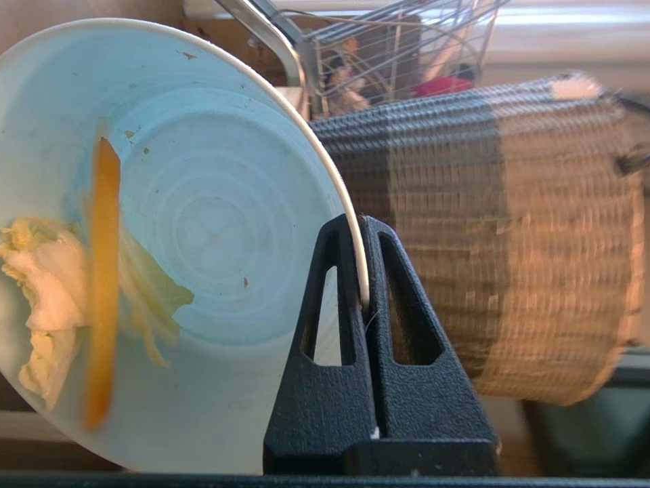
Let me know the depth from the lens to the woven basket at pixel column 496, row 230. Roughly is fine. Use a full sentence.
The range from the camera to the woven basket at pixel column 496, row 230 is 473mm.
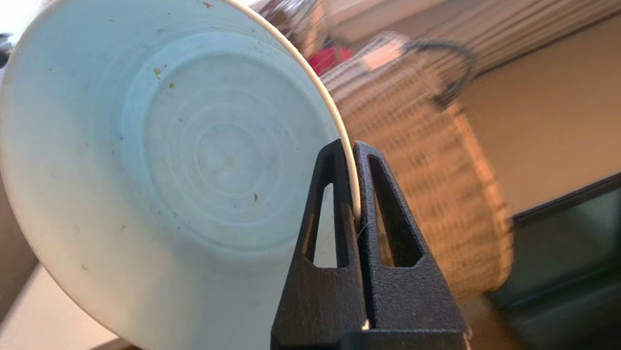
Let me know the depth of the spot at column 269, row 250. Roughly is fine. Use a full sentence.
The range from the camera to the spot at column 269, row 250 is 183mm.
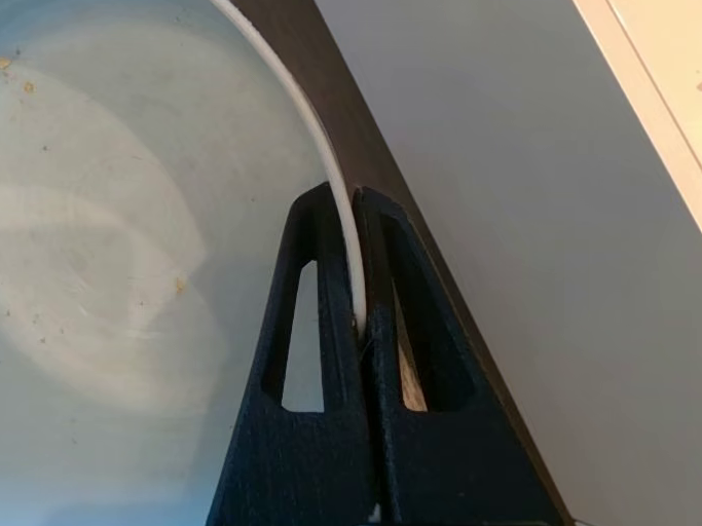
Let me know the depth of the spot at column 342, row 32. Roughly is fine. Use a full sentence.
The range from the camera to the spot at column 342, row 32 is 619mm.
